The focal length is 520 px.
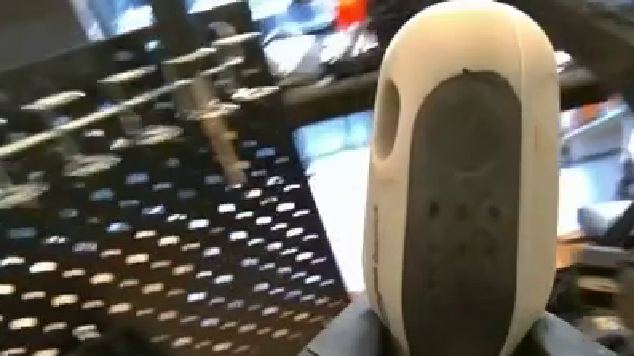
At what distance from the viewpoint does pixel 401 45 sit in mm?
80

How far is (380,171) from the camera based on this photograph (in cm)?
8.2

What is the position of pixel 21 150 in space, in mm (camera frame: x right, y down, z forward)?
(-162, -14, 311)

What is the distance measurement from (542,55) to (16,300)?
339 mm

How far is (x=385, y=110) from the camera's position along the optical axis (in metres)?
0.083

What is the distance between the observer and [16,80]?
304 mm

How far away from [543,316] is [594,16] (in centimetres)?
35.8

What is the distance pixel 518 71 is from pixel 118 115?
304 millimetres

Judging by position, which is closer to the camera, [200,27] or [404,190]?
[404,190]

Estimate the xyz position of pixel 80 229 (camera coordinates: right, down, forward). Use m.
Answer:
(-0.144, 0.033, 0.337)

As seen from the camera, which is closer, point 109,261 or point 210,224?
point 109,261

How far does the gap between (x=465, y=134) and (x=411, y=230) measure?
0.017m

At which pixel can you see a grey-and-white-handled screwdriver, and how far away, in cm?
(462, 221), 7.6 cm

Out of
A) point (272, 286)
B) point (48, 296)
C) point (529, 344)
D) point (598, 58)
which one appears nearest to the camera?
point (529, 344)

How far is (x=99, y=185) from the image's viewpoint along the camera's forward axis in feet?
1.113

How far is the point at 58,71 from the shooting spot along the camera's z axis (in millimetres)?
315

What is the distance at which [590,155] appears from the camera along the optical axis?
2346 millimetres

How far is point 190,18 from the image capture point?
1.148 feet
